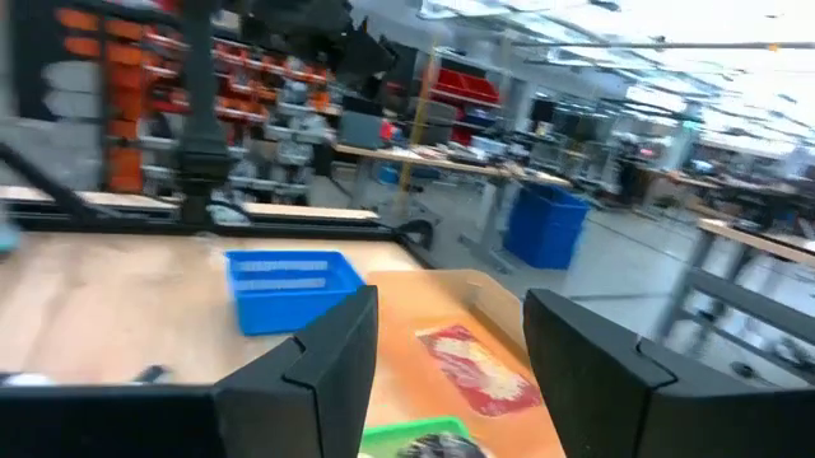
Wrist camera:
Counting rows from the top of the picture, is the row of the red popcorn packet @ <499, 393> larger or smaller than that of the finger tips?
larger
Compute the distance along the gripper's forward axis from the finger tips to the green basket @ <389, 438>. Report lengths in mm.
130 mm
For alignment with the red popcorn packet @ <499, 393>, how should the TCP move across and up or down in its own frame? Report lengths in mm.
right 79 mm / down 239 mm
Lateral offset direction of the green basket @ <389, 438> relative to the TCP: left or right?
left
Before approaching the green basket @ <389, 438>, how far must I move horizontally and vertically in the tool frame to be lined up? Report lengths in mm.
left 26 mm / down 189 mm
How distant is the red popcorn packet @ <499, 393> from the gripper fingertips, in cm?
34.1 cm
